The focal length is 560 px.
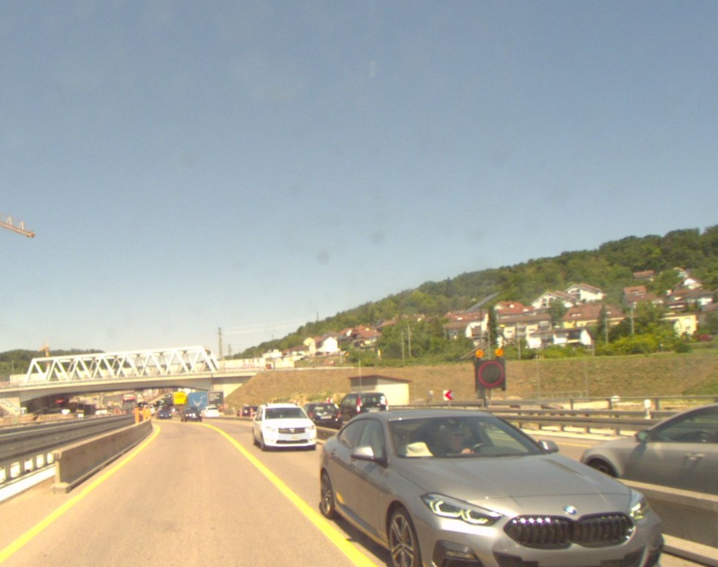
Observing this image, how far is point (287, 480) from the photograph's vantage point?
37.2ft

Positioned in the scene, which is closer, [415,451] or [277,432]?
[415,451]

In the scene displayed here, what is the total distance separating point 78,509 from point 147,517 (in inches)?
59.8

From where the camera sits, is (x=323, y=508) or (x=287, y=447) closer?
(x=323, y=508)

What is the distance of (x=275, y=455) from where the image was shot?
643 inches

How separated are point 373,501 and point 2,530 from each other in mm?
5128

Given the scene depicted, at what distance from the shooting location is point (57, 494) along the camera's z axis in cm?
839

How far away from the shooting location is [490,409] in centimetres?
2798

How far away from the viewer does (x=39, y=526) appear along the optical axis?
6.53 meters

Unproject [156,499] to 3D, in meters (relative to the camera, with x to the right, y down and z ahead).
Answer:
(-3.51, 3.71, 8.86)

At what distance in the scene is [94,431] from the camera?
62.7 feet

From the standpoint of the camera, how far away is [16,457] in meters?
9.70

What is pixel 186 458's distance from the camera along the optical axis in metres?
15.7

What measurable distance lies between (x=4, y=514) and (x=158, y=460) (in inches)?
313

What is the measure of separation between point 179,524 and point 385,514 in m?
3.47

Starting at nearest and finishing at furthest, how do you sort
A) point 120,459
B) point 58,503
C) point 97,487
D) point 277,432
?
point 58,503
point 97,487
point 120,459
point 277,432

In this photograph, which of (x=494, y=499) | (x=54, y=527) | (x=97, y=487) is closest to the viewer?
(x=494, y=499)

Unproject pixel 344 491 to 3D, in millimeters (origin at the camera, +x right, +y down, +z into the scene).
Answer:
(-138, 2265, 6042)

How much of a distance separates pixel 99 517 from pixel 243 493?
9.50 feet

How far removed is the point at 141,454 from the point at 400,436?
13.2 meters

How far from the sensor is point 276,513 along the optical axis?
25.8 feet

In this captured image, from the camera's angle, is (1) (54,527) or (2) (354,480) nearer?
(2) (354,480)

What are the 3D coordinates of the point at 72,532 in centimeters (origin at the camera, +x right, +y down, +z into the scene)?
(-373, 321, 626)
